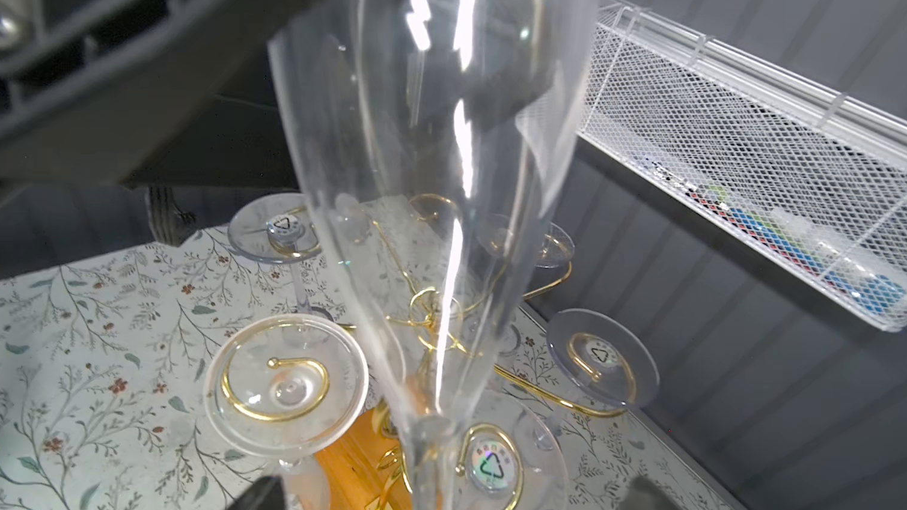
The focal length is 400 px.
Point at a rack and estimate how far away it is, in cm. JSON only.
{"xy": [865, 201], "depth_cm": 34.5}
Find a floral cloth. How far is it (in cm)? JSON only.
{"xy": [108, 471], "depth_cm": 43.7}
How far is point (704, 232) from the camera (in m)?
0.53
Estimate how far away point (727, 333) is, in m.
0.55
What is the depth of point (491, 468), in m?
0.18
